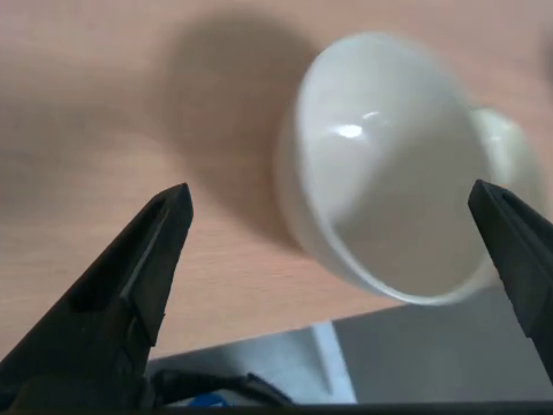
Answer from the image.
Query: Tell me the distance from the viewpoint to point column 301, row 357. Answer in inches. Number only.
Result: 41.2
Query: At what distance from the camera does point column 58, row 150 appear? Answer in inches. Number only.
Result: 6.1
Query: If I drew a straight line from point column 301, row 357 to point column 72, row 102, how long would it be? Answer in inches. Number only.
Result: 40.0
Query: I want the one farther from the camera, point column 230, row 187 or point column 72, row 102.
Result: point column 230, row 187
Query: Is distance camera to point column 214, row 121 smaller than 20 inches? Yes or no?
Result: yes
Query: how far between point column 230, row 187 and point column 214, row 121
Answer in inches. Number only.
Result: 1.3
